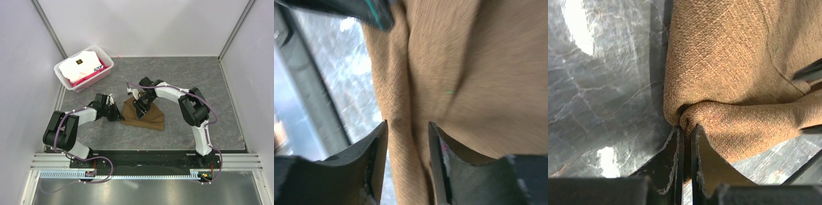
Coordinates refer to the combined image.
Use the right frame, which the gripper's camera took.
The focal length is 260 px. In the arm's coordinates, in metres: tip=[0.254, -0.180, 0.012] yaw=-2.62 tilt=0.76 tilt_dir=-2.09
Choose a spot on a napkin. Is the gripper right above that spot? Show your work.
Napkin: at (754, 38)
Spot straight below the gripper: (679, 124)
Error right in the image ≈ 0.046 m
Error up in the image ≈ 0.046 m
Image right, in the arm's axes = (cos(yaw), sin(yaw)) = (cos(-2.62), sin(-2.62)) = (-0.867, -0.498)
Image up, in the arm's axes = (-sin(yaw), cos(yaw)) = (0.498, -0.867)
Move = error right × image right + error up × image up = 0.046 × (-0.867, -0.498) + 0.046 × (0.498, -0.867) = (-0.017, -0.063) m
Target = tip + move = (0.254, -0.180) + (-0.017, -0.063) = (0.237, -0.243) m
Length of the move = √((-0.017)² + (-0.063)²) = 0.065 m
Lined up (within 0.02 m)? 0.065 ≥ 0.02, so no
